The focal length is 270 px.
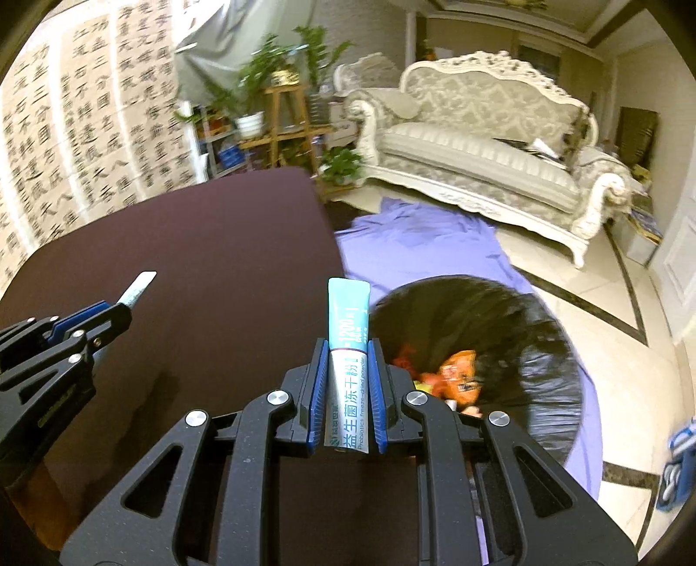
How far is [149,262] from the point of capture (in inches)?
9.68

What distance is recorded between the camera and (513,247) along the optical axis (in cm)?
132.0

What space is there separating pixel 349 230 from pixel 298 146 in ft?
1.958

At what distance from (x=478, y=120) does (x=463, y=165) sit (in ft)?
2.215

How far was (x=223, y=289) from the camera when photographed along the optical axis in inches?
8.46

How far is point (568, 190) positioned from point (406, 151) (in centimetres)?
98.8

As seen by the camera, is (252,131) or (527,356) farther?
(252,131)

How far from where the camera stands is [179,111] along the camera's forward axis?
0.870 meters

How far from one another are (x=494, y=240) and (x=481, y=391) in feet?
4.002

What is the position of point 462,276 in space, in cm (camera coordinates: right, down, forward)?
(14.7, -0.8, 32.6)

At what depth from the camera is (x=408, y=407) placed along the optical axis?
0.243 feet

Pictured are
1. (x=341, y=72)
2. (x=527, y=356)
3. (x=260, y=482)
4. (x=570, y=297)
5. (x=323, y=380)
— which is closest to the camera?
(x=260, y=482)

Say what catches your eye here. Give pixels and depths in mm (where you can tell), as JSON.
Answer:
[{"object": "calligraphy wall hanging", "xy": [87, 131]}, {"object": "ornate white sofa", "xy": [479, 153], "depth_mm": 1237}, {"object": "black-lined trash bin", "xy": [535, 348], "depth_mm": 279}, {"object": "purple cloth", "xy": [413, 244], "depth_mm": 1311}]

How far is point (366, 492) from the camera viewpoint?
10.7 centimetres

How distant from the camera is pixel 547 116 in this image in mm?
1235

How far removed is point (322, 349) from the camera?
0.111m

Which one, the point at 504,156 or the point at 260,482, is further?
the point at 504,156

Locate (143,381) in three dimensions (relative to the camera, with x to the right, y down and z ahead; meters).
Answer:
(-0.151, 0.073, 0.143)
